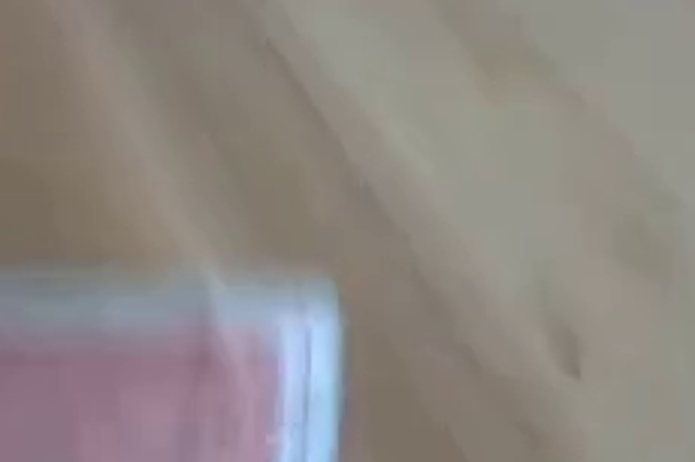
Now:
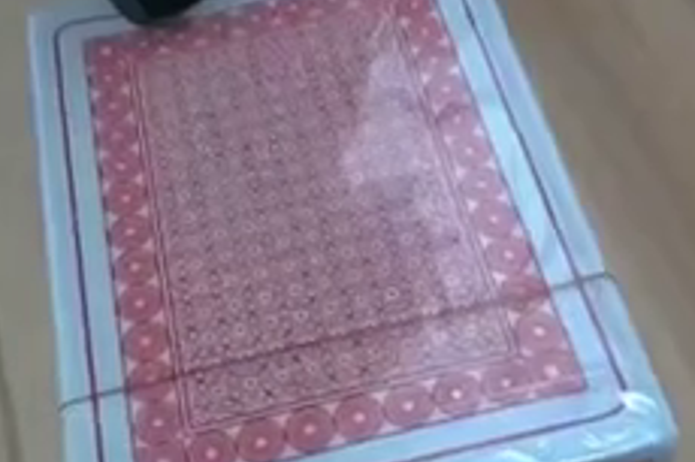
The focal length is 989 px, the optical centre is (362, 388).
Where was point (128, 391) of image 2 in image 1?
moved
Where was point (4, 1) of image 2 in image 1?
out of view
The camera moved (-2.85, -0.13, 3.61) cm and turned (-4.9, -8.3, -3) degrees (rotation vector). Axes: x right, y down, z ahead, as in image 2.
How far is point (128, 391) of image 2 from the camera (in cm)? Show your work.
Same point in image 1: it moved, so can't triangulate
Depth: about 11.4 cm
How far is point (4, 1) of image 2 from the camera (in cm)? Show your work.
Same point in image 1: out of view, so can't triangulate
Depth: about 17.4 cm
